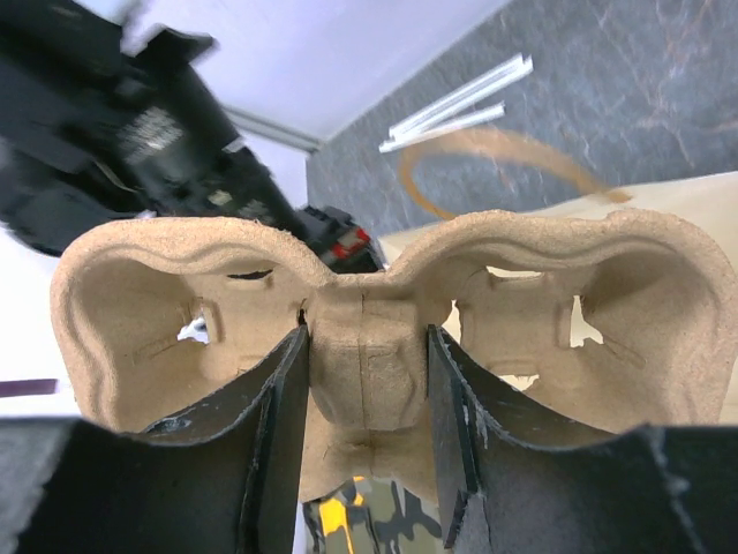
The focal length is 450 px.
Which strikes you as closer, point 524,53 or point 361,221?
point 524,53

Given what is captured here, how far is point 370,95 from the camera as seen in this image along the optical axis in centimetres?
78.6

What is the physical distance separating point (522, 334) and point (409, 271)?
0.225 feet

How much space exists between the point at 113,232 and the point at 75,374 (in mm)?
55

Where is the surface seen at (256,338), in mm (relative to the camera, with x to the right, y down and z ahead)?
(-49, 25, 186)

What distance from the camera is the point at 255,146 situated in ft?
2.823

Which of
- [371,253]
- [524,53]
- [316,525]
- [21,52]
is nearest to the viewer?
[21,52]

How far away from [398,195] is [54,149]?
1.837 ft

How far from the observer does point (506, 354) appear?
0.180 meters

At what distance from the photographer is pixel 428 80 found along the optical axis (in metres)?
0.683

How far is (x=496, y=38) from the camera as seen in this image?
0.595 meters

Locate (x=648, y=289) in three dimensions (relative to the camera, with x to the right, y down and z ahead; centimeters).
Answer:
(8.9, 0.3, 14.7)

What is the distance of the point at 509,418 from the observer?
0.076 m

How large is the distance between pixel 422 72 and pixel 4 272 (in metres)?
0.630

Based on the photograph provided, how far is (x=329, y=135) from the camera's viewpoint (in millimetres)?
882

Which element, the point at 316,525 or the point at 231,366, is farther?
the point at 316,525

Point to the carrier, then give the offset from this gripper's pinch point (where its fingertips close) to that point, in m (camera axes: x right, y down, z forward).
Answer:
(140, 294), offset (-0.085, -0.013, 0.016)

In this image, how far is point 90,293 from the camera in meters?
0.149
